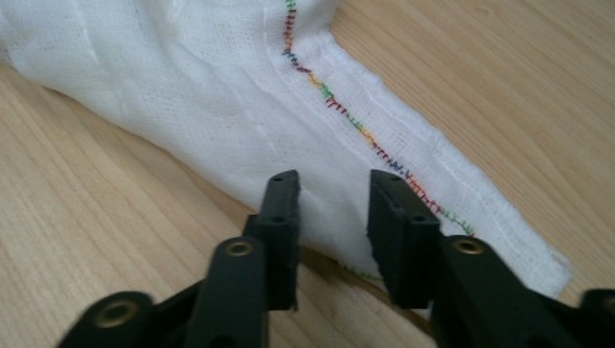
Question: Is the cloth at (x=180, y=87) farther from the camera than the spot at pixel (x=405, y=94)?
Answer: no

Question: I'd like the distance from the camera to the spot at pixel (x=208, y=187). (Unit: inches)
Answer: about 4.7 in

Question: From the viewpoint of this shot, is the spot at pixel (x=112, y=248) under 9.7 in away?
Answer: yes

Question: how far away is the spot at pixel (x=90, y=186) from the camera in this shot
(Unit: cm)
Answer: about 11.2 cm

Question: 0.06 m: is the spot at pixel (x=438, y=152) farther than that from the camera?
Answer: yes

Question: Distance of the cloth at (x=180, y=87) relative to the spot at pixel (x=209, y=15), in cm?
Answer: about 4.6 cm

